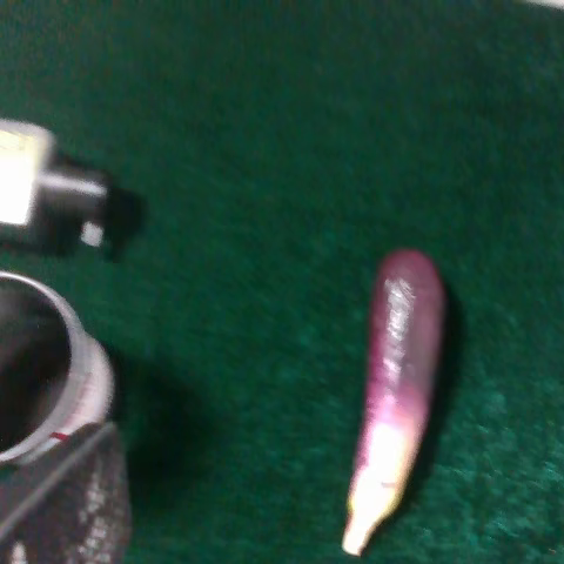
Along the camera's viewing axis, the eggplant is 0.40 m out.
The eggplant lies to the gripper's right.
